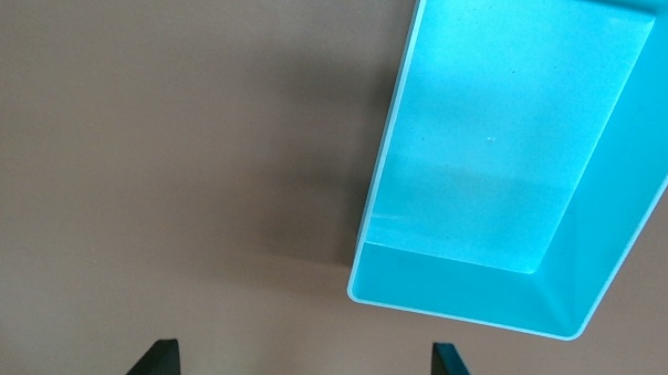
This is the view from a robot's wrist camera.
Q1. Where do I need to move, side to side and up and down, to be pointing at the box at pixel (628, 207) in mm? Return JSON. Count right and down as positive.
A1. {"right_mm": 279, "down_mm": -24}

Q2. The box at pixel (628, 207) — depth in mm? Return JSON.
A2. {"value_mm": 389}

